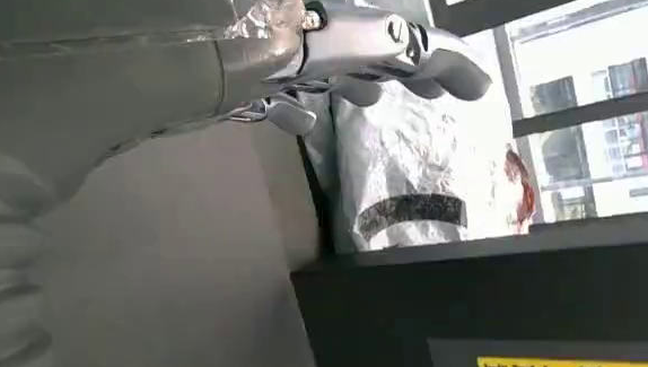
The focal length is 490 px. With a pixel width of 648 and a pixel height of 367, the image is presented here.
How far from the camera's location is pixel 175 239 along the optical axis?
0.813 feet

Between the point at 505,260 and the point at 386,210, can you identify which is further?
the point at 386,210

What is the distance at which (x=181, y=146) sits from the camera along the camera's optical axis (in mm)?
261

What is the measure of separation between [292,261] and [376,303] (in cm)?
6.7

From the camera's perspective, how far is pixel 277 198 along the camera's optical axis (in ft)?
1.037

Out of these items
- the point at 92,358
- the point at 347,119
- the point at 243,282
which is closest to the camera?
the point at 92,358

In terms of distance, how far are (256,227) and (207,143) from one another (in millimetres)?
58

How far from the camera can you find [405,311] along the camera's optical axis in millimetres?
267

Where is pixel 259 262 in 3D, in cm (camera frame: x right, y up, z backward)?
(-3.8, -4.8, -29.3)

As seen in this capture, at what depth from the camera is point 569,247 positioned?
20.9 centimetres

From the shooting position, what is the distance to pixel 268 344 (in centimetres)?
28.7

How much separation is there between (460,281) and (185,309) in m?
0.140

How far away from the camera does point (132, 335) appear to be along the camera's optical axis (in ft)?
0.721

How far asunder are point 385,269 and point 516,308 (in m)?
0.075

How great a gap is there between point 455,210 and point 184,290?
215mm

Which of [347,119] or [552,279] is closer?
[552,279]

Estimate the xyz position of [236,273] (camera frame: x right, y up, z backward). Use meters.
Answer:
(-0.049, -0.051, -0.277)

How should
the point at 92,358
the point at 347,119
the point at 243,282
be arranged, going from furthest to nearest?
the point at 347,119 > the point at 243,282 > the point at 92,358

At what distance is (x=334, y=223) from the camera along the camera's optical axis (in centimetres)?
36.5

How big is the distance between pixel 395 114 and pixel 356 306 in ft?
0.527

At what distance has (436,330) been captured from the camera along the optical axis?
257mm

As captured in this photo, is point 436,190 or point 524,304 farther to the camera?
point 436,190

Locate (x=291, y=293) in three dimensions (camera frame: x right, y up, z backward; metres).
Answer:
(-0.020, -0.071, -0.312)
